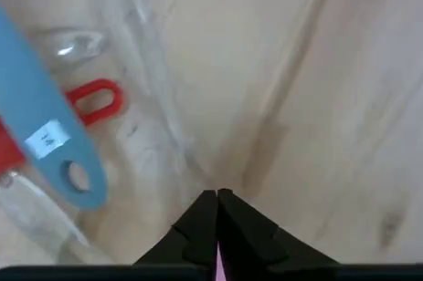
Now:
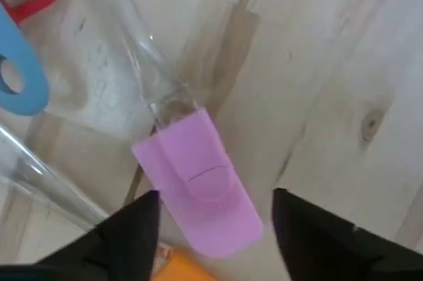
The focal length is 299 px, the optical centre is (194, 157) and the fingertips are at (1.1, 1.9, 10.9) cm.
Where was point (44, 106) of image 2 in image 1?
[103, 202]
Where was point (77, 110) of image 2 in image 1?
[123, 198]
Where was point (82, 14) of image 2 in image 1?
[136, 119]
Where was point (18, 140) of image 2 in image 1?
[70, 220]
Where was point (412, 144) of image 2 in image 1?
out of view
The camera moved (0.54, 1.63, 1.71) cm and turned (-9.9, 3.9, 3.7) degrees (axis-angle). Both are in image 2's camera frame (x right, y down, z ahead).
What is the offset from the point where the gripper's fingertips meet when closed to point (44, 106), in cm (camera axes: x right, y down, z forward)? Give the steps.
Match in image 1: (103, 202)
Lens distortion: small
Corrected for the turn = (103, 202) rotated by (9.9, -3.9, -3.7) degrees = (83, 157)
Disparity in y = 157 - 106 = 51 px
Pixels from centre = 157 - 157 = 0 px
Depth = (focal length * move down - pixels from centre * move ahead) / disparity = (299 * 1.63 - 0 * 1.71) / 51 = (487.37 - 0) / 51 = 487.37 / 51 = 9.6 cm
Right of the camera = (x - centre x) * depth / focal length = (44 - 194) * 9.6 / 299 = -4.8 cm
Down from the camera = (y - centre y) * depth / focal length = (106 - 157) * 9.6 / 299 = -1.6 cm
Offset = (right, down, depth) - fingertips = (-4.8, -1.6, 9.6) - (1.1, 1.9, 10.9) = (-5.9, -3.5, -1.3) cm
Between the fingers? no
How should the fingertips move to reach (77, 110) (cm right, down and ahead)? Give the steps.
Match in image 1: (123, 198)
Lens distortion: small
Corrected for the turn = (123, 198) rotated by (9.9, -3.9, -3.7) degrees = (103, 152)
Disparity in y = 152 - 110 = 42 px
Pixels from centre = 152 - 157 = -5 px
Depth = (focal length * move down - pixels from centre * move ahead) / disparity = (299 * 1.63 - (-5) * 1.71) / 42 = (487.37 - (-8.55)) / 42 = 495.92 / 42 = 11.8 cm
Right of the camera = (x - centre x) * depth / focal length = (77 - 194) * 11.8 / 299 = -4.6 cm
Down from the camera = (y - centre y) * depth / focal length = (110 - 157) * 11.8 / 299 = -1.9 cm
Offset = (right, down, depth) - fingertips = (-4.6, -1.9, 11.8) - (1.1, 1.9, 10.9) = (-5.7, -3.8, 0.9) cm
Between the fingers? no
